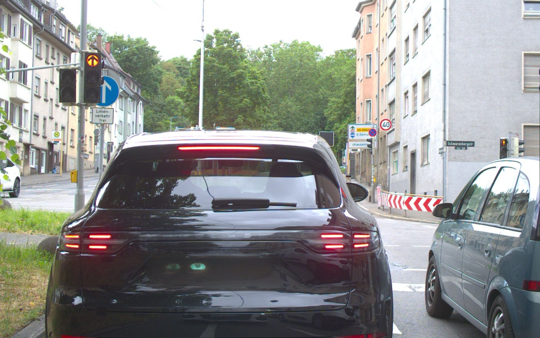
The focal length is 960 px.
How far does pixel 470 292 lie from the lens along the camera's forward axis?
7.86 m

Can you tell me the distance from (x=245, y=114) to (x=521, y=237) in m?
58.3

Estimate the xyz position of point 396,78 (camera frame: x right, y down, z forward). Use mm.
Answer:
(7157, -4852, 53917)

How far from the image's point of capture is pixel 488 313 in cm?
725

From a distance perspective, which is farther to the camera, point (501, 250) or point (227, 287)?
point (501, 250)

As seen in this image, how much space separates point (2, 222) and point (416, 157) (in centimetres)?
3105

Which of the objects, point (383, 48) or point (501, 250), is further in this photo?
point (383, 48)

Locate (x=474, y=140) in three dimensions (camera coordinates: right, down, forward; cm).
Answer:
(770, -93, 3606)

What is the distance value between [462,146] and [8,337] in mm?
30191

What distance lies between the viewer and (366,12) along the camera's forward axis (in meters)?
67.4

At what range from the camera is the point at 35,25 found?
228ft

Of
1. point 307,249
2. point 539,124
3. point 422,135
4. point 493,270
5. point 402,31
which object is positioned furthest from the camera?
point 402,31

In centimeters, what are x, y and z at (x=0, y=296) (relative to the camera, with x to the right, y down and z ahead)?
(-256, 125, 922)

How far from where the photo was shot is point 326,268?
16.8 ft

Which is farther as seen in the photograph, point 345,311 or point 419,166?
point 419,166

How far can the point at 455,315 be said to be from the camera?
9138 mm

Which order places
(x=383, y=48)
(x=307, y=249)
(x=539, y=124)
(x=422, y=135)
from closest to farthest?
(x=307, y=249) → (x=539, y=124) → (x=422, y=135) → (x=383, y=48)

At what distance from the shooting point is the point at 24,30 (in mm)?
67010

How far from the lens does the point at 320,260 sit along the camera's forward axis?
487 centimetres

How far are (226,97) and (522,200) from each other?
182 ft

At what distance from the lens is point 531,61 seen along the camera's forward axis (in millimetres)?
36056

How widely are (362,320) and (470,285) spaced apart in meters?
3.13

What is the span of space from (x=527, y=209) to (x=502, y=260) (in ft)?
1.33
